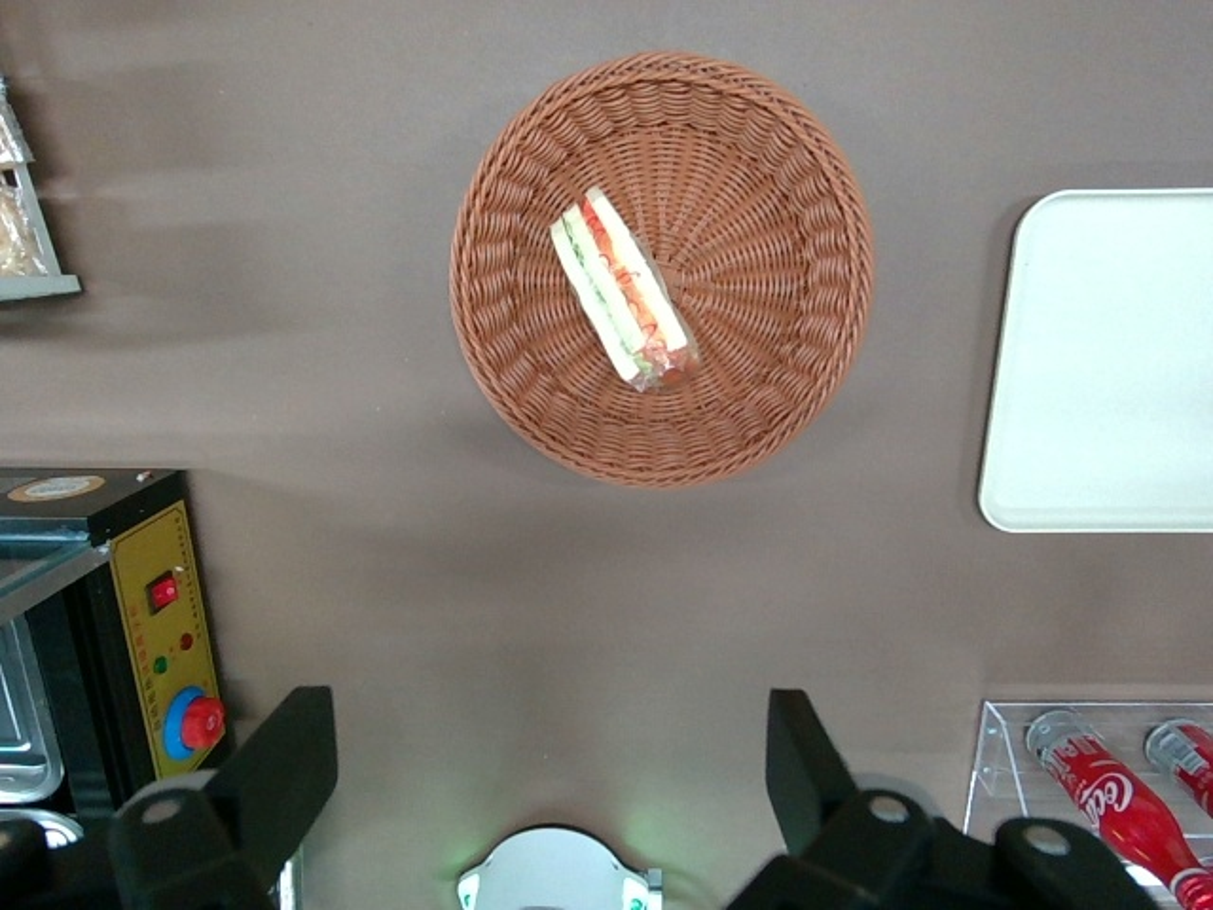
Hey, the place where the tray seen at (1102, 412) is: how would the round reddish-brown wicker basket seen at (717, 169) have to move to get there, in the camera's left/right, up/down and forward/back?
12.3 inches to the right, then 6.7 inches down, then 2.1 inches forward
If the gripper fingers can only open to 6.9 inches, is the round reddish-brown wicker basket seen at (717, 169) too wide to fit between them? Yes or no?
yes
